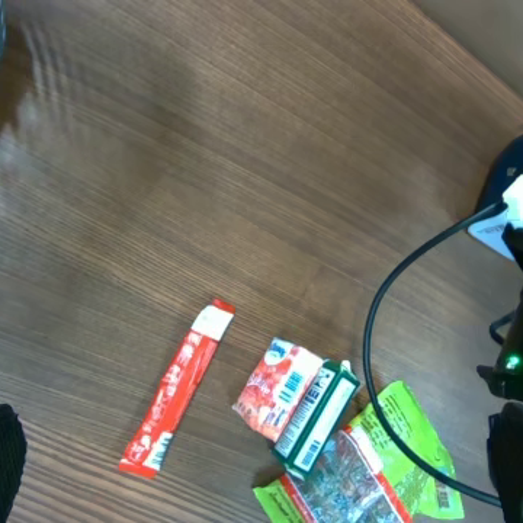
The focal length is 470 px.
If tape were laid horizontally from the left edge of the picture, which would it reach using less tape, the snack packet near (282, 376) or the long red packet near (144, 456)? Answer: the long red packet
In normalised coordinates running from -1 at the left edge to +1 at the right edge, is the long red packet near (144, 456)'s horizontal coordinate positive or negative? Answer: negative
